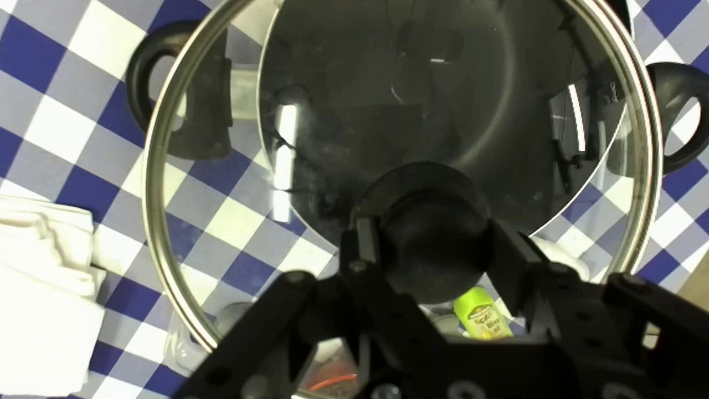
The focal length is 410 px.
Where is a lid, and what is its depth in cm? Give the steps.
Position in the image: (345, 89)
Endpoints: (145, 187), (647, 99)
Span in pixels = sqrt((647 - 145)**2 + (187 - 99)**2) = 510 px
Actual span ~ 23.5 cm
Distance = focal length * actual span / span in pixels = 410 * 23.5 / 510 = 18.9 cm
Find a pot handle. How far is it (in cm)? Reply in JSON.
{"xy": [680, 82], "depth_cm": 26.8}
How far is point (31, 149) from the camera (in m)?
0.338
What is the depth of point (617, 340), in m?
0.090
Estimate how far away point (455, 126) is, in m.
0.201
